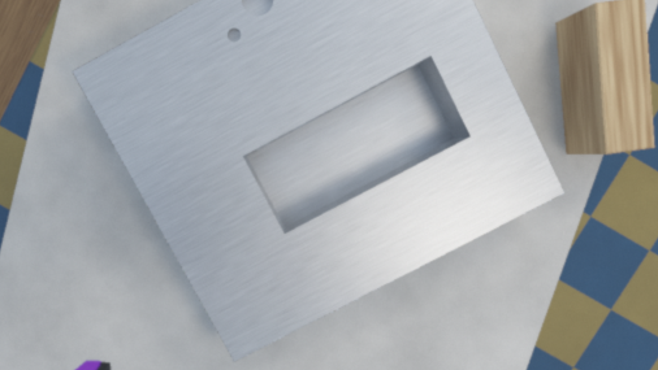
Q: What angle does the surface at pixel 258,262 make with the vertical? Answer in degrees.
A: 90
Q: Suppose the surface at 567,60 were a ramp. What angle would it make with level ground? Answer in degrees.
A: 90
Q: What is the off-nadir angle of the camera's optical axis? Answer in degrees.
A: 5
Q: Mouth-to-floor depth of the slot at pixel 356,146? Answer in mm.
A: 31
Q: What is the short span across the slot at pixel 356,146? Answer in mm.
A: 47
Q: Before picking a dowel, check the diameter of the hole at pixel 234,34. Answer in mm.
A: 7
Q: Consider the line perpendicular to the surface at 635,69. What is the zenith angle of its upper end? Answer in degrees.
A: 0
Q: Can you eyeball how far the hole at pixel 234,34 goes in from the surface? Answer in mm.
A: 6
